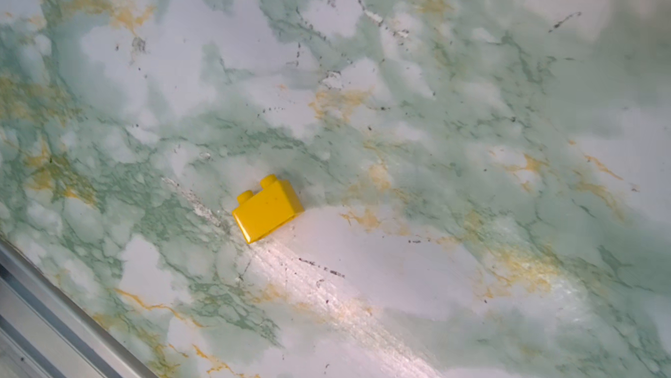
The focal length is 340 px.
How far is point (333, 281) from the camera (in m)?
0.187
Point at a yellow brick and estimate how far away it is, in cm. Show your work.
Location: (268, 210)
Edges: (237, 225), (293, 189)
Size in the image = sqrt((293 - 237)^2 + (225 - 189)^2) = 67 px
Actual size: about 3.5 cm
Depth = focal length * actual size / size in the image = 340 * 3.5 / 67 = 17.8 cm
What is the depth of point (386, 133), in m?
0.176
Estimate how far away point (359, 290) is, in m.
0.184
